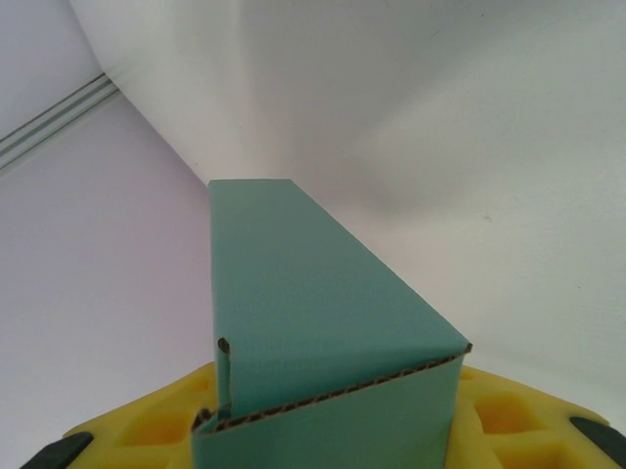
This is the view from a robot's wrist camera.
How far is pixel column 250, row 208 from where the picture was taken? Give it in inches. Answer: 5.2 in
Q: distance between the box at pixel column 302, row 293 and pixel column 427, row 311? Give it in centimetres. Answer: 2.4 cm
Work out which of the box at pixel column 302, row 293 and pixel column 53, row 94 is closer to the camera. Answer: the box at pixel column 302, row 293
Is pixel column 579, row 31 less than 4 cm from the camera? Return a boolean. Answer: false
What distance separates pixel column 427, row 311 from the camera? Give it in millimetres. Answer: 71 mm
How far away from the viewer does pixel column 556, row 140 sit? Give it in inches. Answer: 5.0 in
